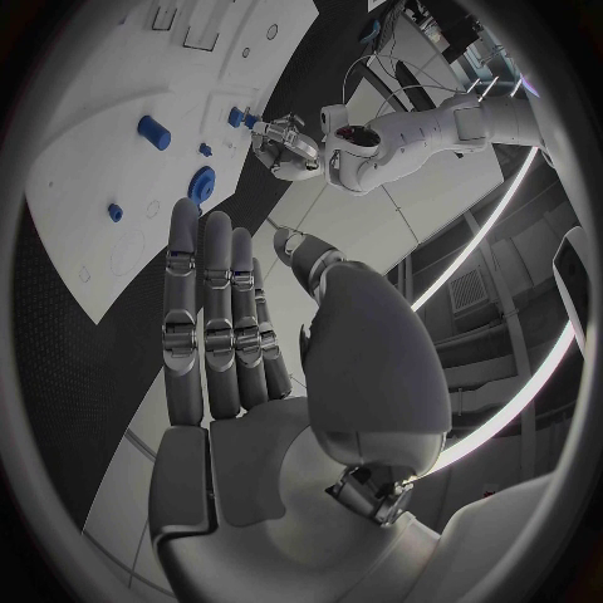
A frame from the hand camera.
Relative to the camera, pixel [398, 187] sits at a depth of 38.8 inches.
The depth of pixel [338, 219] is 47.2 inches.
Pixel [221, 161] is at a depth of 10.2 inches.
